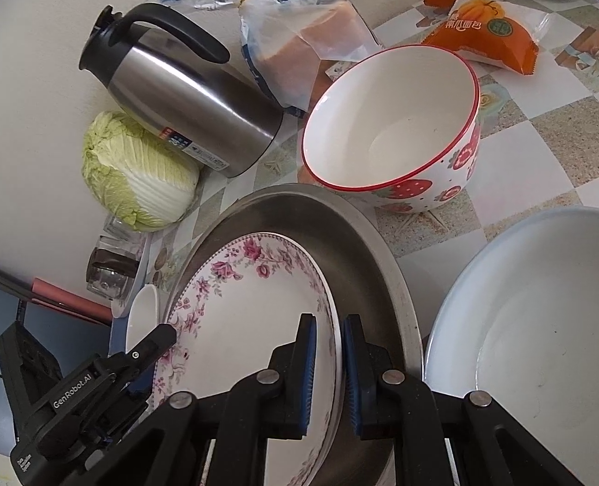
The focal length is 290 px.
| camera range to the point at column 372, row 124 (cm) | 19.7 |
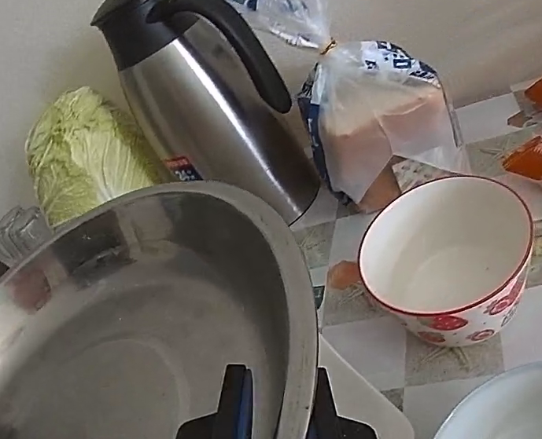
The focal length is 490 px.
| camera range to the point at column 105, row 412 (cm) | 16.8 |
